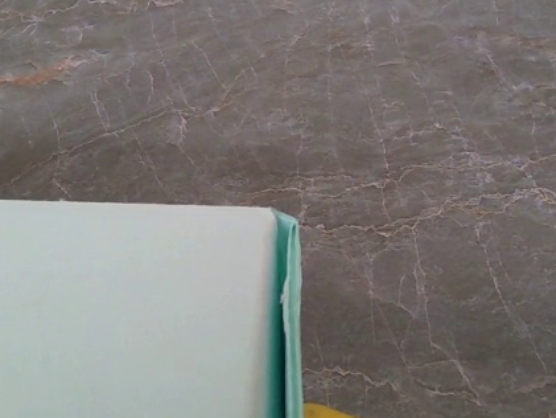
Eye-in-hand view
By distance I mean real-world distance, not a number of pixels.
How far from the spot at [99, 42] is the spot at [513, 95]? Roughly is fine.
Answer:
around 176 mm
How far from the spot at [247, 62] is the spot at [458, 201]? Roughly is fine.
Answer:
around 104 mm
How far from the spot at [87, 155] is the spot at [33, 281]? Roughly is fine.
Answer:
around 147 mm
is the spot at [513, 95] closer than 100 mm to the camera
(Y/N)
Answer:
N
